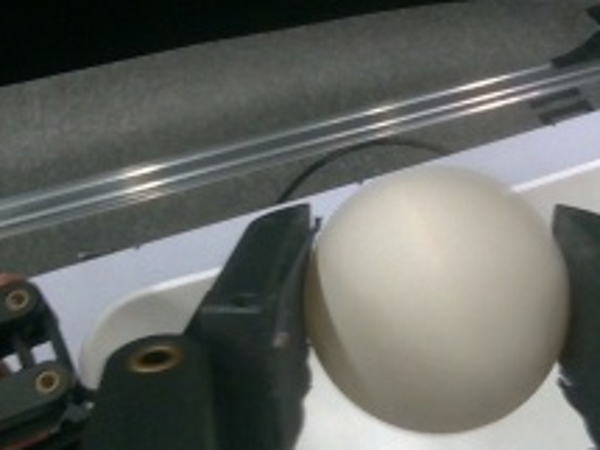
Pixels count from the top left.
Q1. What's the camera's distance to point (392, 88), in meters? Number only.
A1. 1.285

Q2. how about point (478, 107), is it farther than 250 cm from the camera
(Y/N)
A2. N

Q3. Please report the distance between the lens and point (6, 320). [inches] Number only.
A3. 5.8

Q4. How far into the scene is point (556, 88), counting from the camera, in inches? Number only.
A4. 48.7

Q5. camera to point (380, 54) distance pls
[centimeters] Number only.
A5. 134.0

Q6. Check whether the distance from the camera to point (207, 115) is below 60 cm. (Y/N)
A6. N

